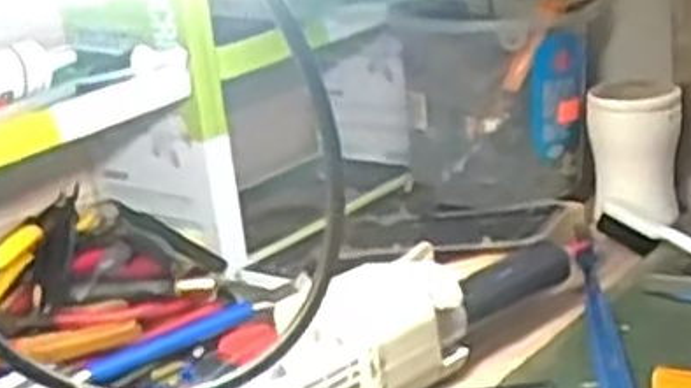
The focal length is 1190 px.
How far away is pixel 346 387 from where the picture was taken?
505 millimetres

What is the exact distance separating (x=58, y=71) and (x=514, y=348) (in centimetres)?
26.5

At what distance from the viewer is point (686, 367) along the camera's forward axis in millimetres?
517

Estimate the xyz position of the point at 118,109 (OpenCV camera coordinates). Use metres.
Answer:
(-0.118, -0.044, 0.628)

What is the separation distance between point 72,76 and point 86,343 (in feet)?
0.445

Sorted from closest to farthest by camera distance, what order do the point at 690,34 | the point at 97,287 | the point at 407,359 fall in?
the point at 407,359
the point at 97,287
the point at 690,34

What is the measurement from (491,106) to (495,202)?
56 millimetres

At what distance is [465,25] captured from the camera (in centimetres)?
67.2

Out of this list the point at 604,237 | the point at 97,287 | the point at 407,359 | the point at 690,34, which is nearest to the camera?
the point at 407,359

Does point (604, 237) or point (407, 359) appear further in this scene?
point (604, 237)

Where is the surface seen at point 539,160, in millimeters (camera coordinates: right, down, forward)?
(114, -20, 698)

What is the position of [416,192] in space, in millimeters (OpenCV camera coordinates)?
(44, -1, 729)

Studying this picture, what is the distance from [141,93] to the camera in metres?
0.618

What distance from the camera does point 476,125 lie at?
0.694m

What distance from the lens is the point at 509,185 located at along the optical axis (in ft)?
2.278

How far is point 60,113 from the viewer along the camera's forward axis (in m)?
0.622

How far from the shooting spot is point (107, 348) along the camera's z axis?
0.571 meters

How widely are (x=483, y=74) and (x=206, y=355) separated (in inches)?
9.15

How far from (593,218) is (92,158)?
295 millimetres

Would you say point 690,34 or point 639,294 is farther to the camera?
point 690,34

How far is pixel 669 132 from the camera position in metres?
0.674

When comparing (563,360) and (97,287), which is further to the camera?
(97,287)

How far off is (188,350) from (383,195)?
216mm
